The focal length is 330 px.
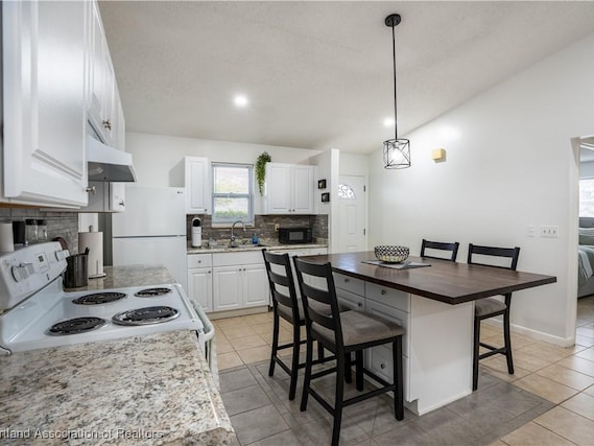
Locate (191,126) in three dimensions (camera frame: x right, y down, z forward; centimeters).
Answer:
(-133, -122, 423)

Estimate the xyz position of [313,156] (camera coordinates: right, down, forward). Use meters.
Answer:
(0.27, -1.06, 5.25)

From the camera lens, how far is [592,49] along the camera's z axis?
288 centimetres

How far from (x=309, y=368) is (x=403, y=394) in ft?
2.01

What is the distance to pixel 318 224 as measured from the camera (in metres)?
5.16

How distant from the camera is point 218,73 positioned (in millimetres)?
3151

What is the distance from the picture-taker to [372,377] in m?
2.32

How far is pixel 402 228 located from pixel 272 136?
2.33 metres

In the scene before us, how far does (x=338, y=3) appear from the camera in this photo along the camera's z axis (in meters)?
2.45

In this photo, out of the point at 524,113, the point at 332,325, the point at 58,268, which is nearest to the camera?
the point at 58,268

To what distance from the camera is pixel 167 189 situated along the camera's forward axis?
3.91 metres

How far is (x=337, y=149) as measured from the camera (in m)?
4.81

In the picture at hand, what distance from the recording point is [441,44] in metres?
2.96

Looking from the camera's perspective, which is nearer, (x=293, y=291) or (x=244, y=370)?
(x=293, y=291)

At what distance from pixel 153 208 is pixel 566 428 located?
400cm

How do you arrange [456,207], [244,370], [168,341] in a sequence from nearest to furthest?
[168,341], [244,370], [456,207]

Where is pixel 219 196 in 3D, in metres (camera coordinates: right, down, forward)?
(-1.10, -0.37, 4.78)

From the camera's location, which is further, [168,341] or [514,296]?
[514,296]

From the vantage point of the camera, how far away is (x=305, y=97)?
3729 mm

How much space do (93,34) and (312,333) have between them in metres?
1.94

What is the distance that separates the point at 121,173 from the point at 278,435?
170cm

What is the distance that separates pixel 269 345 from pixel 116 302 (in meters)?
1.99

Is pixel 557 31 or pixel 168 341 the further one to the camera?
pixel 557 31
